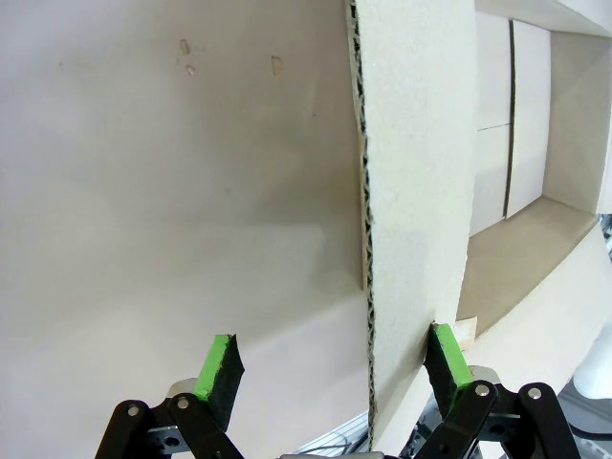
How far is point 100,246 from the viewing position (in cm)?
18.3

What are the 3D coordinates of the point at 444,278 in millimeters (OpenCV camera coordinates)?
(54, 13, 135)

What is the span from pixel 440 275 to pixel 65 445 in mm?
326

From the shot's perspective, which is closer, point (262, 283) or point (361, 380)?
point (262, 283)

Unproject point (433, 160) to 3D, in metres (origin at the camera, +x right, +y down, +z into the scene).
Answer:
(0.039, -0.028, 0.106)

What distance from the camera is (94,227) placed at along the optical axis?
0.579 ft

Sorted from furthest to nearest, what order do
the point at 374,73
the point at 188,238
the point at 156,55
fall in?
the point at 188,238 → the point at 156,55 → the point at 374,73

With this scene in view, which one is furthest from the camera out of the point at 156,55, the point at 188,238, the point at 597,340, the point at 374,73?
the point at 597,340

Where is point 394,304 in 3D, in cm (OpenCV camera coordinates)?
(2.8, 1.9, 11.4)

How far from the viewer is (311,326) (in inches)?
11.79

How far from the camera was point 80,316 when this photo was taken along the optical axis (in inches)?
7.47

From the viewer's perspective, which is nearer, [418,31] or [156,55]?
[418,31]

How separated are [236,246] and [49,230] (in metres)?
0.125

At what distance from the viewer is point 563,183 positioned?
40.7 cm

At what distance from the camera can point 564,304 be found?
29.4 centimetres

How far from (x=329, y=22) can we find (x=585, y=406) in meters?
3.912

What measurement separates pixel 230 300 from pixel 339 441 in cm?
30.0

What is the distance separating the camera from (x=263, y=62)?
0.624 ft

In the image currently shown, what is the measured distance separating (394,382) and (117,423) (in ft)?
0.347

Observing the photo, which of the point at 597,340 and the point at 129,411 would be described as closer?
the point at 129,411

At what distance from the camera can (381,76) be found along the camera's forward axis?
0.080 m

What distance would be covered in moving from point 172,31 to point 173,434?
0.193 meters

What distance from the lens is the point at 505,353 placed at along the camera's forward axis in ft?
0.776
